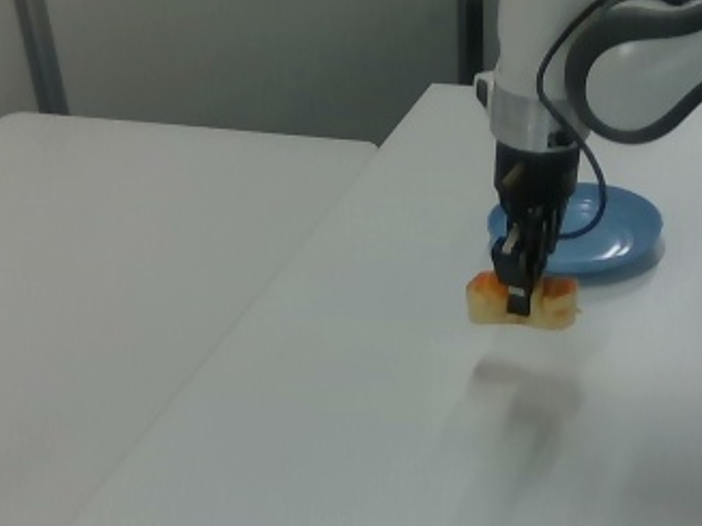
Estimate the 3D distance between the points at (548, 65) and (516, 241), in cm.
16.3
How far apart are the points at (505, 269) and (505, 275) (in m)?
0.02
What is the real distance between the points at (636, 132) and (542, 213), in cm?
20.6
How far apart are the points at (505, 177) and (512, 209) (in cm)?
2.9
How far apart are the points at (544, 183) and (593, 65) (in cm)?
17.9
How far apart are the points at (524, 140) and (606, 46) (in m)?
0.16
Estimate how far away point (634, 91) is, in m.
0.96
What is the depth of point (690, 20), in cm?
94.1
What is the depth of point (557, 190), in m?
1.15
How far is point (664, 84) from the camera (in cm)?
96.0
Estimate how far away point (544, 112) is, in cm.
109.3
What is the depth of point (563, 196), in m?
1.16
